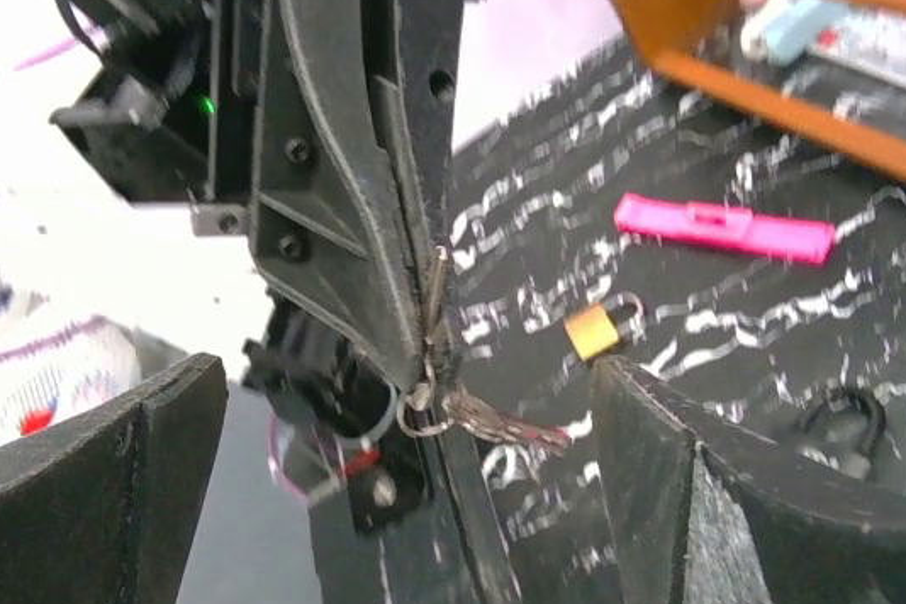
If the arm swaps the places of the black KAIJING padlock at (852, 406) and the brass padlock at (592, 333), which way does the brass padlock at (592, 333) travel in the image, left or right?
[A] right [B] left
[A]

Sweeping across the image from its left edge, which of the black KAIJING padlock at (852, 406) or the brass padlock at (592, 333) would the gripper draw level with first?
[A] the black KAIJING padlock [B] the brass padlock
[B]

